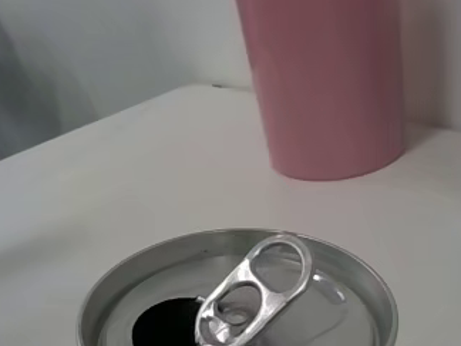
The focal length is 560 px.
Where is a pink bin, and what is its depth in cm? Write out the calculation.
Pixel: (320, 32)
Edges: (251, 68), (398, 39)
Apparent span = √((398 − 251)² + (68 − 39)²) = 150 px
Physical span ≈ 14.1 cm
Depth = focal length × physical span / apparent span = 560 × 14.1 / 150 = 52.6 cm
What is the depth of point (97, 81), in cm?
135.3
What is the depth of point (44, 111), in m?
1.793
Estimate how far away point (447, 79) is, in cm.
59.2
